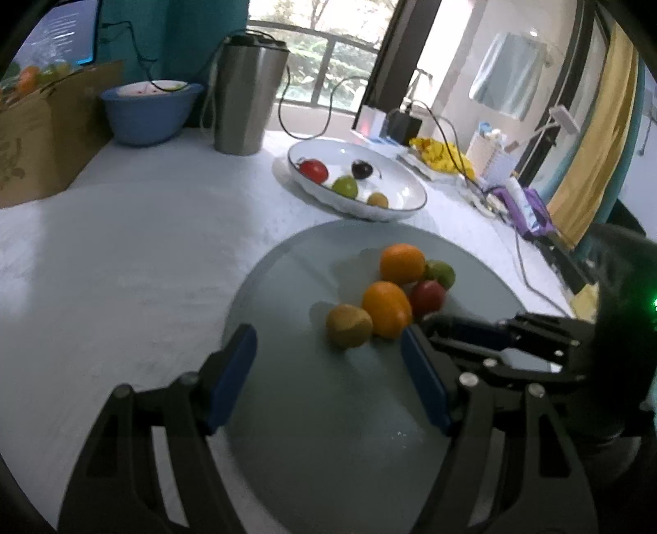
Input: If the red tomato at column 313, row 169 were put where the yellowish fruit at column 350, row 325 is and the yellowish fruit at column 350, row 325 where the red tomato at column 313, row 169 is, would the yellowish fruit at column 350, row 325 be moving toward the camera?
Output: no
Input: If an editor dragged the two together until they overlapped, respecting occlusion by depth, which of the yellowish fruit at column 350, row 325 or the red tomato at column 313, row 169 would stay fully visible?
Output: the yellowish fruit
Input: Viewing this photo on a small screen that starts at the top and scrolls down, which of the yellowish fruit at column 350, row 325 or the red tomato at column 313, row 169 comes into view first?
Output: the red tomato
